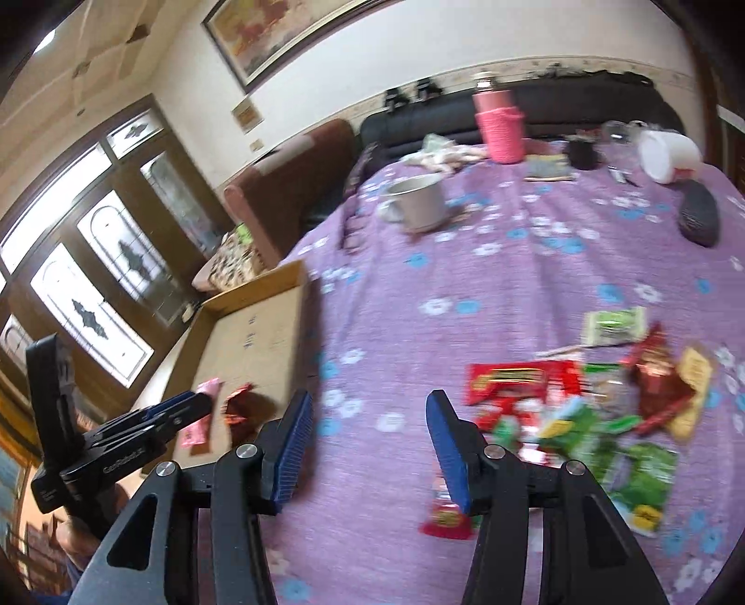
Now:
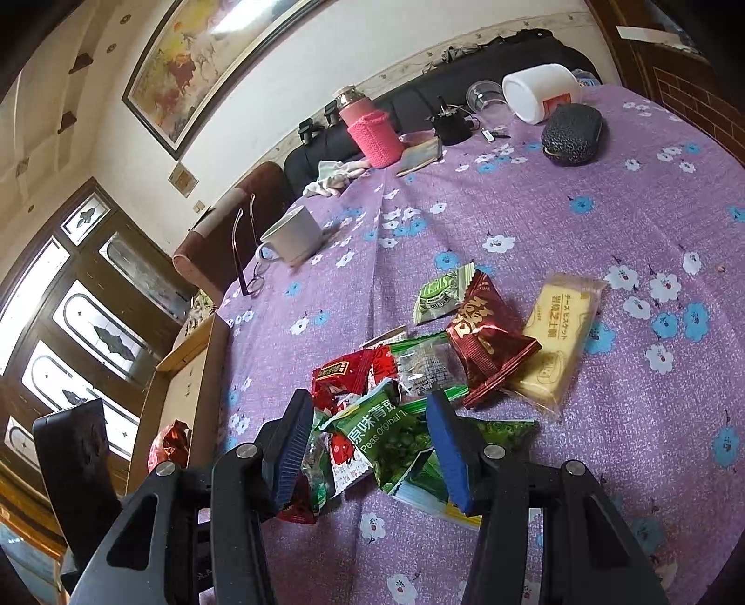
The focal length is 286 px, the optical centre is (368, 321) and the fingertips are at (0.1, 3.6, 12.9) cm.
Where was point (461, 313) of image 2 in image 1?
[650, 354]
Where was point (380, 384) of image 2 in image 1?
[571, 400]
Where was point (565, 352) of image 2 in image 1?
[697, 404]
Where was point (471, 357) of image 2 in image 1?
[653, 394]
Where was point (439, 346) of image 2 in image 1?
[623, 376]
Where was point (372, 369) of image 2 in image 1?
[556, 382]
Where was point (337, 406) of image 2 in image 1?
[522, 414]
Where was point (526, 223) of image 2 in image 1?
[667, 284]
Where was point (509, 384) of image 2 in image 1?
[668, 421]
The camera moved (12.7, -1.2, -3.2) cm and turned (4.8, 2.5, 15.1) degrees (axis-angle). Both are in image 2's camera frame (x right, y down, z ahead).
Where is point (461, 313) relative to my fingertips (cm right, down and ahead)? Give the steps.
Same point in image 1: (650, 354)
Lens distortion: too large to triangulate
Depth by eye ≈ 15.3 cm
Right of the camera ≈ 5.2 cm
Down from the camera ≈ -0.4 cm
From the fingertips = (right, down, depth) − fingertips = (5.2, -0.4, 15.3) − (0.1, 3.6, 12.9) = (5.1, -4.0, 2.4) cm
Between the fingers? no
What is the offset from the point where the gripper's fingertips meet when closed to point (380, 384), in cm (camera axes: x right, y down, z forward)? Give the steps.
Same point in image 1: (571, 400)
Lens distortion: too large to triangulate
Depth by eye ≈ 17.7 cm
Right of the camera = (x − centre x) × depth / focal length = (380 − 368) × 17.7 / 286 = 0.7 cm
Down from the camera = (y − centre y) × depth / focal length = (384 − 321) × 17.7 / 286 = 3.9 cm
From the fingertips = (right, down, depth) − fingertips = (0.7, 3.9, 17.7) − (0.1, 3.6, 12.9) = (0.6, 0.3, 4.8) cm
Between the fingers? no
